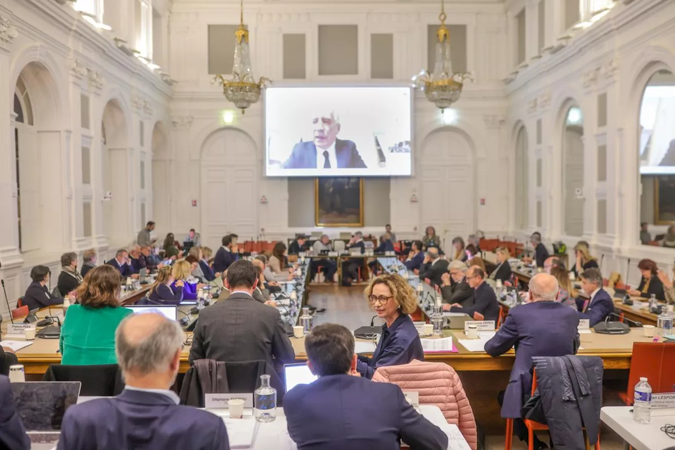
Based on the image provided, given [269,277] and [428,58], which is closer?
[269,277]

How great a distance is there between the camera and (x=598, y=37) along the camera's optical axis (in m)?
11.7

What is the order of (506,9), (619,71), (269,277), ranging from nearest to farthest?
(269,277) < (619,71) < (506,9)

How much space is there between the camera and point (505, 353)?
4848mm

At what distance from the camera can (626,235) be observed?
1109 centimetres

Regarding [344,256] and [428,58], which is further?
[428,58]

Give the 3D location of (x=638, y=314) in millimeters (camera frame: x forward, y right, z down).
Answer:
(7047, 3387, 1002)

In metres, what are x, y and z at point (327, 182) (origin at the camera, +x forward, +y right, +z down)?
(18.53, -0.30, -1.26)

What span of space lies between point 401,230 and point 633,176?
27.3 ft

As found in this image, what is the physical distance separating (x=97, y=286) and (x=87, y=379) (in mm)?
613

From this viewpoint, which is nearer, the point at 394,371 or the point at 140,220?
the point at 394,371

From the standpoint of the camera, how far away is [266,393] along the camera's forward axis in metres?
3.30

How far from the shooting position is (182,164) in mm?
18562

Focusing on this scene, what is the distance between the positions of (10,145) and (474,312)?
22.4ft

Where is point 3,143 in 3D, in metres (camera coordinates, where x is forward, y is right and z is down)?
(8.71, -4.63, -1.14)

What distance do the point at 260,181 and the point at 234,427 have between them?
15.7 meters

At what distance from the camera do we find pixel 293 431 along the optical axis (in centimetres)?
245

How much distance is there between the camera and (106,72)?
42.2ft

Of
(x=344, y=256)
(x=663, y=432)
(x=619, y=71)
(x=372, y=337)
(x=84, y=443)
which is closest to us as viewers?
(x=84, y=443)

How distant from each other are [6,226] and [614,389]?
802 centimetres

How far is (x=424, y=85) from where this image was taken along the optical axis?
13.9 m

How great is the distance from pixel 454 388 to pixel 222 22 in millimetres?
16829

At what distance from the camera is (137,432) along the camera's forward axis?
197 cm
